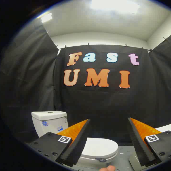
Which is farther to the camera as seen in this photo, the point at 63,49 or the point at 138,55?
the point at 63,49

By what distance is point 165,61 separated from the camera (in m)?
0.70

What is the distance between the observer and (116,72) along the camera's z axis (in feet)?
3.90

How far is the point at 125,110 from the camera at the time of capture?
3.268 ft

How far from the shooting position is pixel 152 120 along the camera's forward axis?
772 millimetres

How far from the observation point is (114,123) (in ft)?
3.25

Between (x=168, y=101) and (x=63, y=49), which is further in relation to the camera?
(x=63, y=49)

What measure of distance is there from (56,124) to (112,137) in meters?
0.96

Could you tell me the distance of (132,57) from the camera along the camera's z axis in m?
1.18

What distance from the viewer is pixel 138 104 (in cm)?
94.8

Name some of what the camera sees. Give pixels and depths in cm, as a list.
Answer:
- white rectangular cistern (49, 121): 50.4 cm

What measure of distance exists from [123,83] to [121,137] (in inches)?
40.86

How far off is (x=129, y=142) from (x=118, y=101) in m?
0.89

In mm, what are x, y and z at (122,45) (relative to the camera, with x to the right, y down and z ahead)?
(711, -1011, 1337)

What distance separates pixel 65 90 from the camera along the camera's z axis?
54.49 inches

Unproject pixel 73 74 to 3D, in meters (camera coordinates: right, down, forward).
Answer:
(-0.217, -0.221, 1.400)

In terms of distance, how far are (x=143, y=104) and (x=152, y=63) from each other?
0.94 m

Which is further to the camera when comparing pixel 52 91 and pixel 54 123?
pixel 52 91
